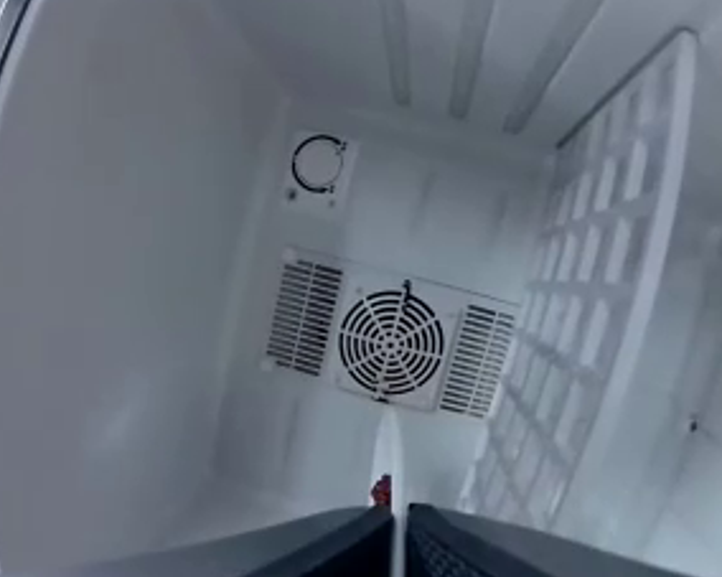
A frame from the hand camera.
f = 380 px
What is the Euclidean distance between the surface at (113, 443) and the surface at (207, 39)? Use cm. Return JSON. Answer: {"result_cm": 23.6}
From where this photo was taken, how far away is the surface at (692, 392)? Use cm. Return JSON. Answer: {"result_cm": 23.3}
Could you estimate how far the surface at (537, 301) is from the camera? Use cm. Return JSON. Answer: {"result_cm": 23.8}
